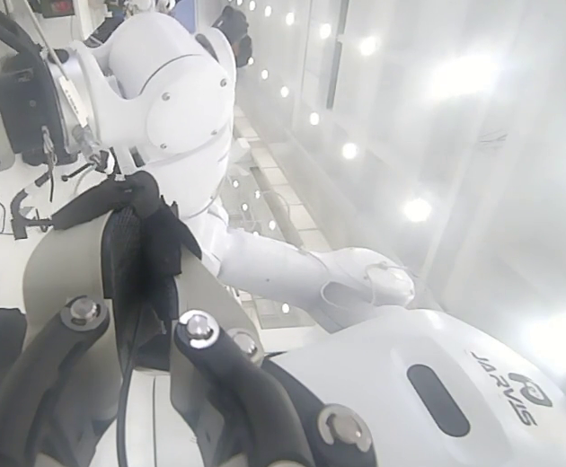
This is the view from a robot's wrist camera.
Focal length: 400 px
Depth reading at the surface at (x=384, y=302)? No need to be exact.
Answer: About 0.6 meters.
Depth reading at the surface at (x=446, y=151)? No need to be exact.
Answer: About 5.1 meters.
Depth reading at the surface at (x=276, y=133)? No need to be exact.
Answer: About 7.1 meters.
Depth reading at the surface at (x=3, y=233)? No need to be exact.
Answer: About 1.8 meters.
